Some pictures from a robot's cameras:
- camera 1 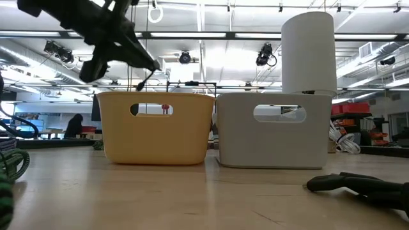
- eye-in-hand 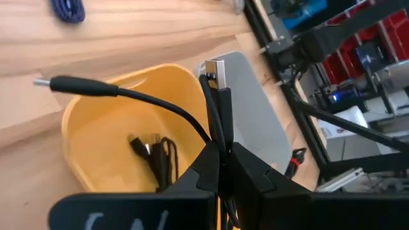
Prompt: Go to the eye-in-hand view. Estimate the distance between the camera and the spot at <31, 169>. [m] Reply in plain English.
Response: Roughly 0.17 m from the viewpoint.

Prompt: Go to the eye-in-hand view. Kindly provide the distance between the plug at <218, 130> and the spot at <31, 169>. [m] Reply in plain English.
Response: Estimated: 0.18 m.

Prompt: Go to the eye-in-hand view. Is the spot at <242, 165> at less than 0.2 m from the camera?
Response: yes

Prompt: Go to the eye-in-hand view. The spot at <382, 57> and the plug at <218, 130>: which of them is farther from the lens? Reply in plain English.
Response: Probably the spot at <382, 57>.

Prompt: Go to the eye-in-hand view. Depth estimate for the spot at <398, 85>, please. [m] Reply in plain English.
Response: Depth: 3.22 m.

